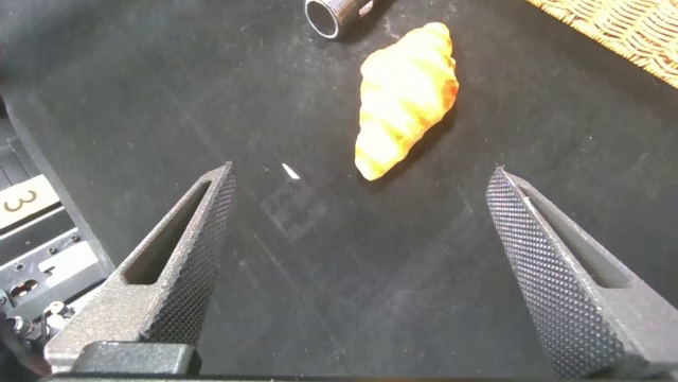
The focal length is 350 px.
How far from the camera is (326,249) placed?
0.987 ft

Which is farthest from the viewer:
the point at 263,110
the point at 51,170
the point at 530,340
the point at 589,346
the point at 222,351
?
the point at 51,170

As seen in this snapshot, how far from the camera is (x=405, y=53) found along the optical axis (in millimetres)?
282

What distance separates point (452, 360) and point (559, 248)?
8.16 inches

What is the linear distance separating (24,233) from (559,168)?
569mm

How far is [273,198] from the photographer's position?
12.73 inches

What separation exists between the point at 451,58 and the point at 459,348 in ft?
0.782

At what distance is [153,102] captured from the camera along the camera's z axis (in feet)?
1.252

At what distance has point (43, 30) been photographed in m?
0.447

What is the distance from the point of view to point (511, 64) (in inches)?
12.10

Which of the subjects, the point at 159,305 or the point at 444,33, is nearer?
the point at 159,305

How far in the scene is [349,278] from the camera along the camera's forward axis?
11.44 inches

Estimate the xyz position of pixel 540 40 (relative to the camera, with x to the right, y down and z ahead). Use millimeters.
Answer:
(184, -138, 307)

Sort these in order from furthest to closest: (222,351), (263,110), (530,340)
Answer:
(263,110) → (222,351) → (530,340)

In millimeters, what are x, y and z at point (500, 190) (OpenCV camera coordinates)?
(56, -1, 118)

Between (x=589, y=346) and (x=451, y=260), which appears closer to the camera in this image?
(x=589, y=346)

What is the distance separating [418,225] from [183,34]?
0.343m

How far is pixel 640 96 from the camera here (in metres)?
0.277

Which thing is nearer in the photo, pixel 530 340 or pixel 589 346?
pixel 589 346

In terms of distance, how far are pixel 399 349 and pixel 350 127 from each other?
19.6cm

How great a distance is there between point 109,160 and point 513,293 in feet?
1.364

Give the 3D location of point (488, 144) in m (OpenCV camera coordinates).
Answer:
(0.130, -0.043, 0.294)

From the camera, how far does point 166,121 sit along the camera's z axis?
1.217 ft
